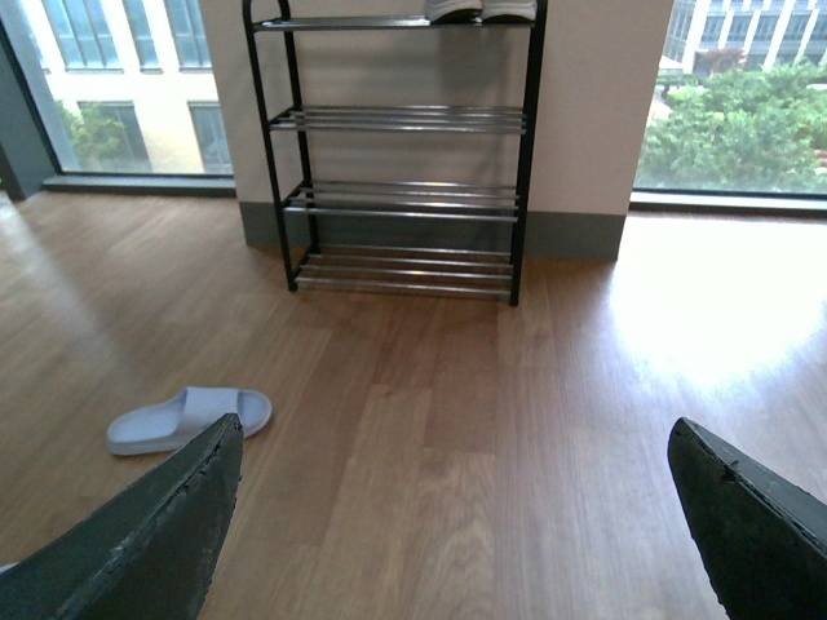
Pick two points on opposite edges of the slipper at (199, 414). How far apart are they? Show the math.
True size: about 24.5 cm
Edges: (107, 431), (269, 402)
Size in pixels = sqrt((269 - 107)^2 + (431 - 402)^2) = 165 px
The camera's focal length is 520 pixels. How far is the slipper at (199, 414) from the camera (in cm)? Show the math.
Distance from the camera = focal length * true size / size in pixels = 520 * 24.5 / 165 = 77.2 cm
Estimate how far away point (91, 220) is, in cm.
149.6
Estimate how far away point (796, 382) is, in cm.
85.3
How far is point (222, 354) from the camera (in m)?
0.948
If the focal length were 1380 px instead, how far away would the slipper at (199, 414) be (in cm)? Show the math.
Distance from the camera = focal length * true size / size in pixels = 1380 * 24.5 / 165 = 204.9 cm
